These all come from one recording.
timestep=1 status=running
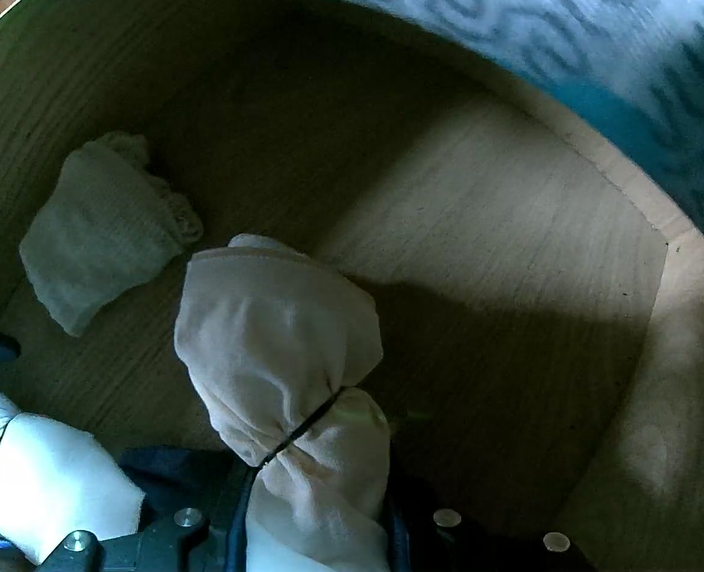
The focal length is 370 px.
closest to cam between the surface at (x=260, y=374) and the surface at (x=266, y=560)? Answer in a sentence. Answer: Pretty sure it's the surface at (x=266, y=560).
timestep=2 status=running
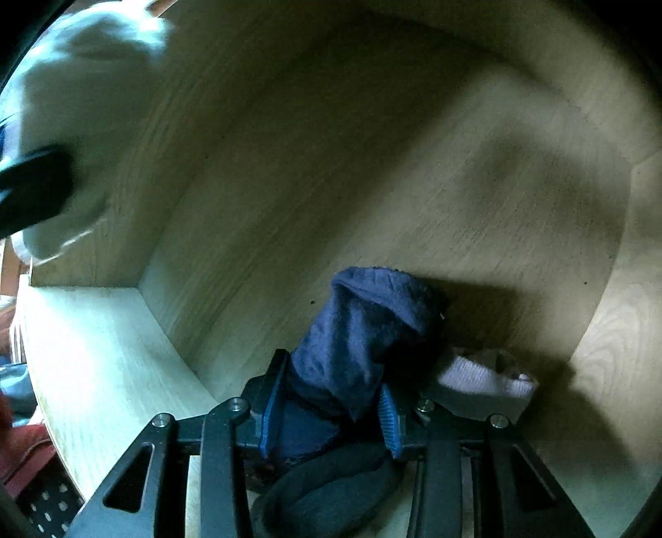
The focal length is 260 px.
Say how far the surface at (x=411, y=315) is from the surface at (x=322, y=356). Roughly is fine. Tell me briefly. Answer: Around 34mm, point to point.
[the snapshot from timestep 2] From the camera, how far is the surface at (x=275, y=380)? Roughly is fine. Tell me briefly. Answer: Somewhere near 86mm.
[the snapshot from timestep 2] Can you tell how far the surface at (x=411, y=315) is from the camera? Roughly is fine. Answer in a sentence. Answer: I'd say 87mm.
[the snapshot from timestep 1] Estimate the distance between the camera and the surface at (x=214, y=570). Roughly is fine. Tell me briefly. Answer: Somewhere near 55mm.
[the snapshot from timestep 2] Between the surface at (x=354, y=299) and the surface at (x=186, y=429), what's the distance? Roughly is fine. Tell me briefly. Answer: Just about 74mm.
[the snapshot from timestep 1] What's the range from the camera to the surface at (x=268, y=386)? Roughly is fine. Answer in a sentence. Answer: The depth is 87mm.
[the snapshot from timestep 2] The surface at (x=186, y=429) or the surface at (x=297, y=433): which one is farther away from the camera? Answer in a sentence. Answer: It's the surface at (x=297, y=433).
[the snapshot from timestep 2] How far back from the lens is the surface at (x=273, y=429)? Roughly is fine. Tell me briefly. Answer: Maybe 71mm.
